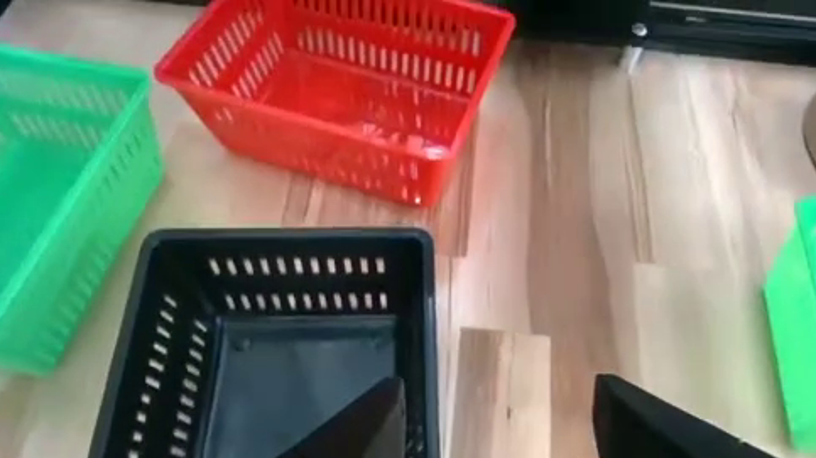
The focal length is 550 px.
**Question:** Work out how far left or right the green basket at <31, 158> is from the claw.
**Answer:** 0.231 metres left, approximately.

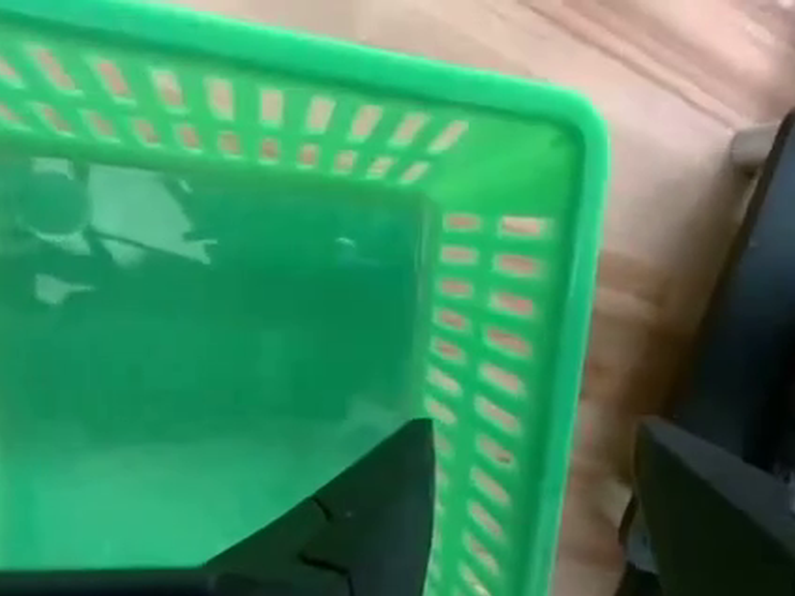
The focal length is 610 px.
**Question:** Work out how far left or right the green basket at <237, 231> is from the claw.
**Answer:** 0.064 metres left, approximately.

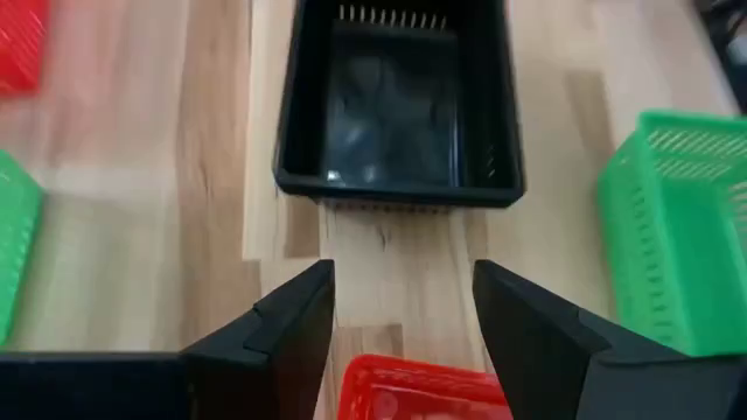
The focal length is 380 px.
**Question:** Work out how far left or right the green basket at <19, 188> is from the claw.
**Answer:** 0.210 metres left, approximately.

